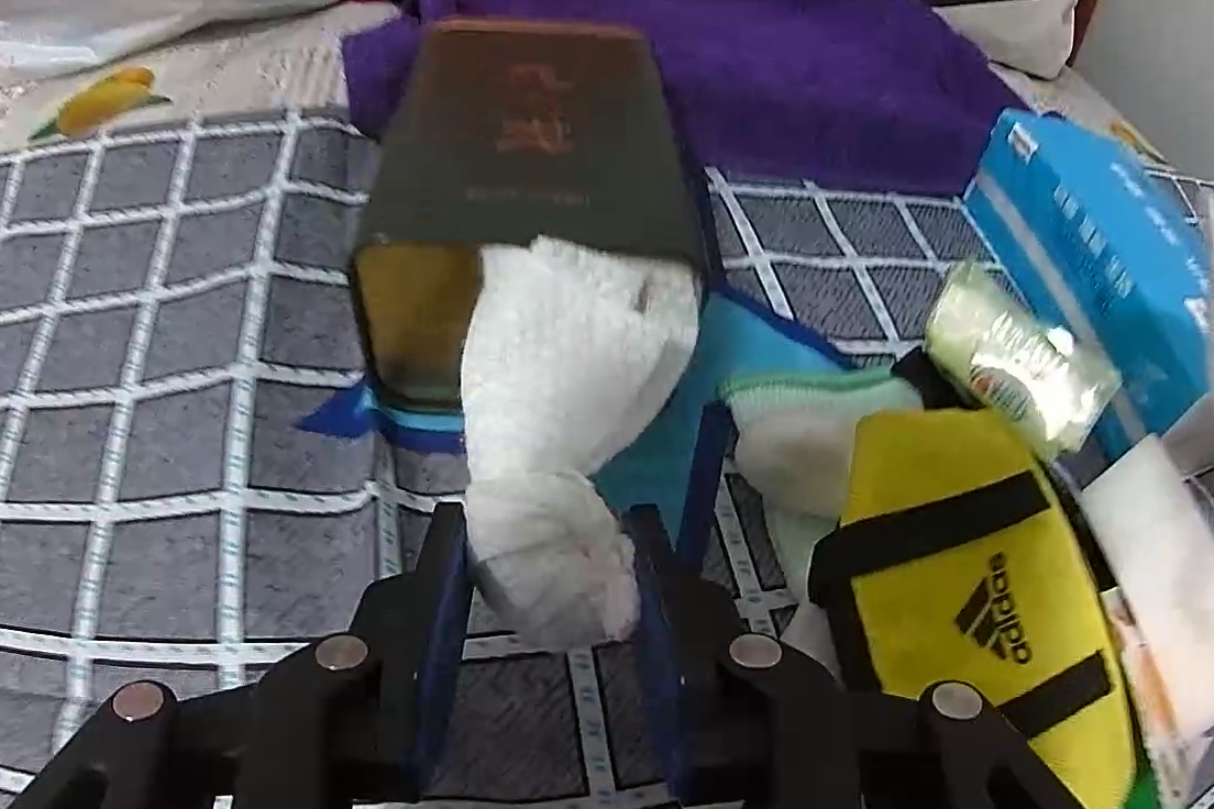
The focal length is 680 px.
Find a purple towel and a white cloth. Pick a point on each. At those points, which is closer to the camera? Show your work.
Purple towel: at (839, 122), depth ≈ 24.5 cm
White cloth: at (583, 340), depth ≈ 12.6 cm
Comparison: 12.6 < 24.5
Closer: white cloth
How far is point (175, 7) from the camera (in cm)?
30.4
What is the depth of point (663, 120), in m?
0.175
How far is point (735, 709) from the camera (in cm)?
7.3
